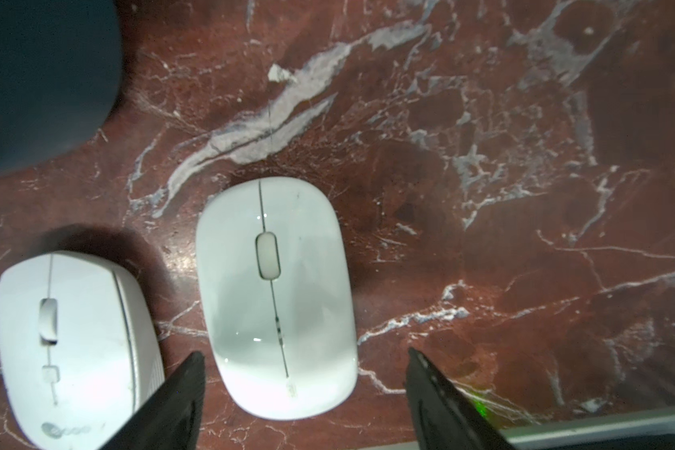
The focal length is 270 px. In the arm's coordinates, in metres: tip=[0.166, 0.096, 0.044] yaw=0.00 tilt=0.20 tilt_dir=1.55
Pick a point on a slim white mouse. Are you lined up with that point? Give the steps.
Slim white mouse: pixel (276, 299)
Spot straight below the gripper: (307, 346)
Gap right in the image ≈ -0.012 m
Gap up in the image ≈ 0.018 m
Image right, in the arm's axes = (cos(yaw), sin(yaw)) = (cos(0.00), sin(0.00)) = (1.000, 0.000)
Image up, in the arm's axes = (-sin(yaw), cos(yaw)) = (0.000, 1.000)
Move = gap right × image right + gap up × image up = -0.012 × (1.000, 0.000) + 0.018 × (0.000, 1.000) = (-0.012, 0.018) m
Target = tip + move = (0.166, 0.096) + (-0.012, 0.018) = (0.154, 0.114) m
Distance to move = √((-0.012)² + 0.018²) = 0.022 m
Lined up (within 0.02 m)? 0.022 ≥ 0.02, so no
